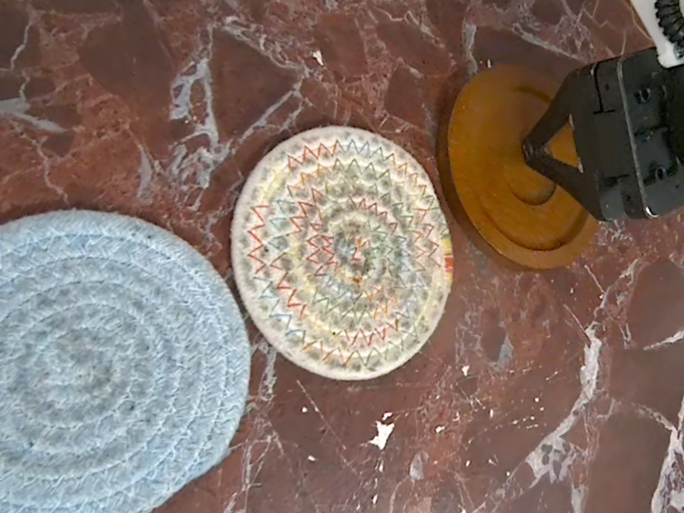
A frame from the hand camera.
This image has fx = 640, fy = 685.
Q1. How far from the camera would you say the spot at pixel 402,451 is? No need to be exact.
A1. 30 cm

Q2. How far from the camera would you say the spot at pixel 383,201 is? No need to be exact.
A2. 30 cm

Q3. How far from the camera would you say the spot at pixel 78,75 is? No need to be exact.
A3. 27 cm

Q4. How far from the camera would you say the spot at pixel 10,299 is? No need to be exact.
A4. 24 cm

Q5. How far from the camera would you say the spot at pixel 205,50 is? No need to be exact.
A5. 29 cm

